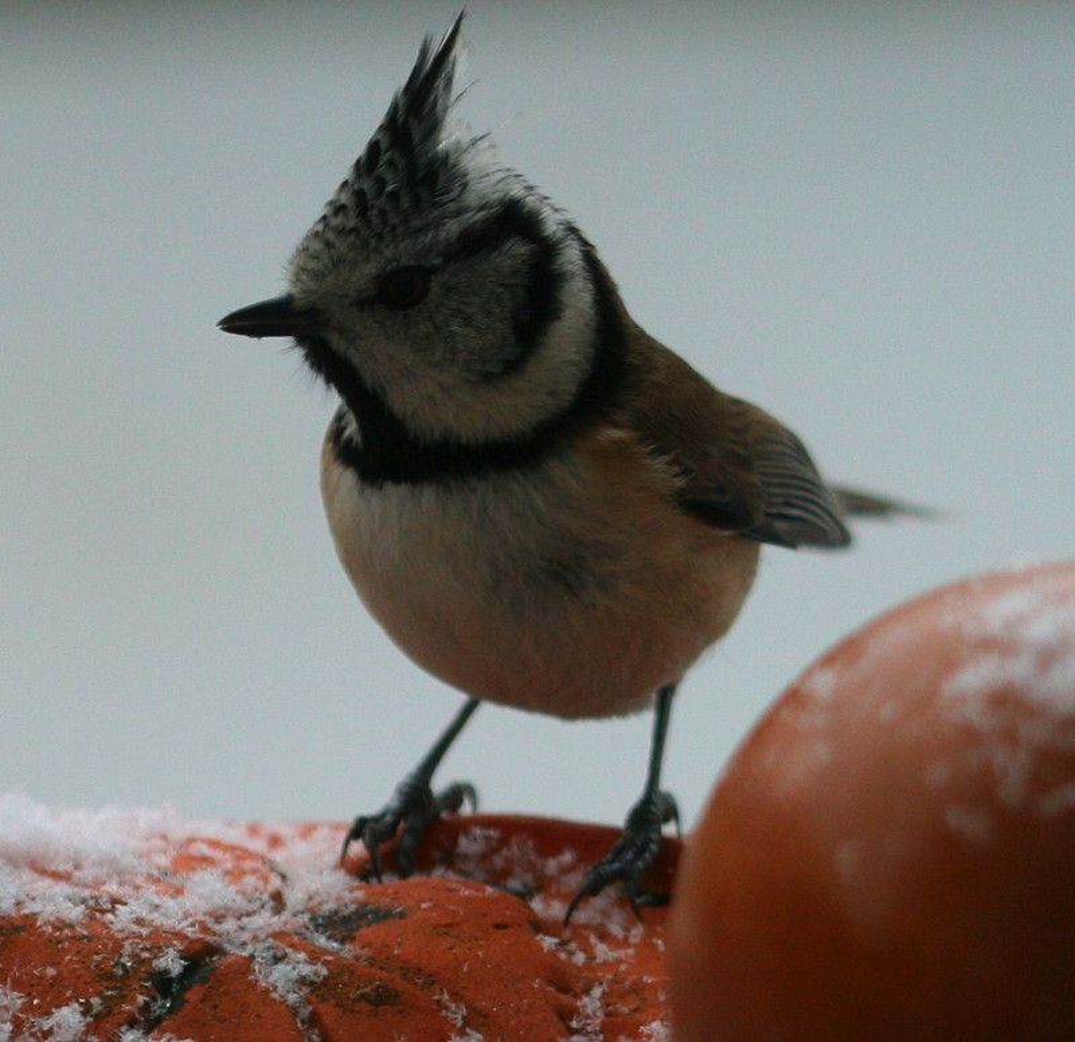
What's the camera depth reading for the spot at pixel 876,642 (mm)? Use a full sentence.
Seen from the camera, the spot at pixel 876,642 lies at a depth of 195 mm.
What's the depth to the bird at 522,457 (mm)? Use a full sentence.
The bird at 522,457 appears at a camera distance of 273 mm.
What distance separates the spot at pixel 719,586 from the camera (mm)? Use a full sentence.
The spot at pixel 719,586 lies at roughly 293 mm from the camera.
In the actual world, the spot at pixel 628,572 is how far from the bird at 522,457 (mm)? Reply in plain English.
Straight-line distance, the spot at pixel 628,572 to the bird at 522,457: 19 mm.
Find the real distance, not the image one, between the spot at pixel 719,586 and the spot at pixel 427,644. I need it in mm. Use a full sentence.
The 3D distance between the spot at pixel 719,586 and the spot at pixel 427,644 comes to 40 mm.
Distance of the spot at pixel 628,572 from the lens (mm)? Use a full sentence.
The spot at pixel 628,572 is at a depth of 276 mm.
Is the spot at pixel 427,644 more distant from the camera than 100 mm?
Yes.
